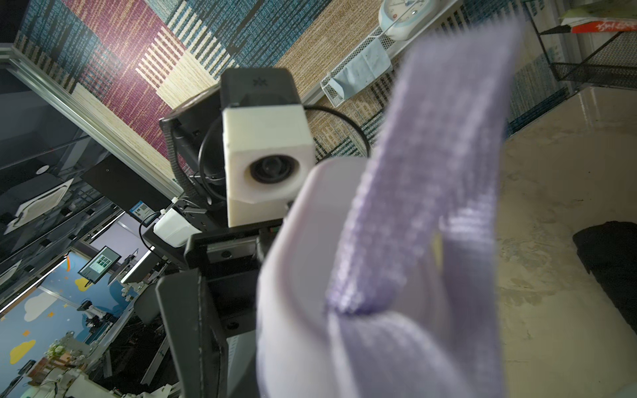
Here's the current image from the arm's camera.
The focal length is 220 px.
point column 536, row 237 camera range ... 15 inches
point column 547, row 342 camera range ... 12 inches
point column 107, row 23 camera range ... 20 inches
